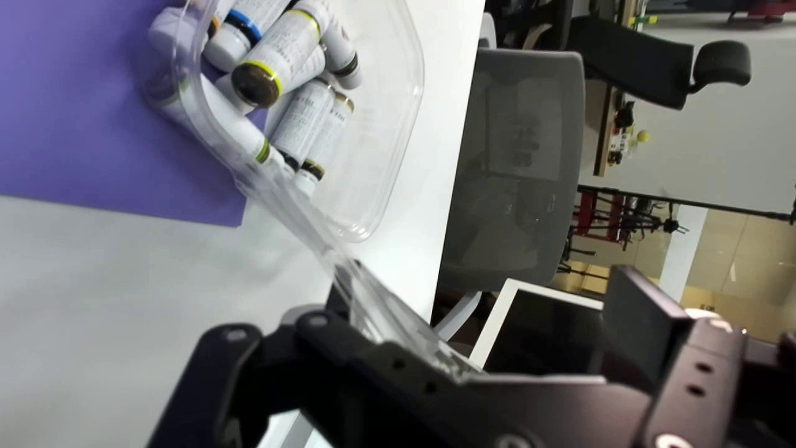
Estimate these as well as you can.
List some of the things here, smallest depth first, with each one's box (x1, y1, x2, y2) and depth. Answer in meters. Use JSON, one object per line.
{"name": "purple mat", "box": [0, 0, 245, 226], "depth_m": 0.195}
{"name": "white bottle", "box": [146, 70, 284, 166], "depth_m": 0.211}
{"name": "white bottle", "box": [232, 0, 330, 108], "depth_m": 0.221}
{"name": "white bottle", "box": [203, 0, 289, 73], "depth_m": 0.228}
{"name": "white bottle", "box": [271, 78, 334, 176], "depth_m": 0.279}
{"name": "white bottle", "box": [322, 17, 363, 90], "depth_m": 0.307}
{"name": "white bottle", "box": [294, 92, 354, 197], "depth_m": 0.309}
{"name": "black screen monitor", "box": [484, 287, 651, 390], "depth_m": 0.457}
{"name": "gray mesh chair", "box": [435, 49, 585, 338], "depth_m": 0.860}
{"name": "black office chair", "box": [566, 16, 751, 110], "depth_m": 1.504}

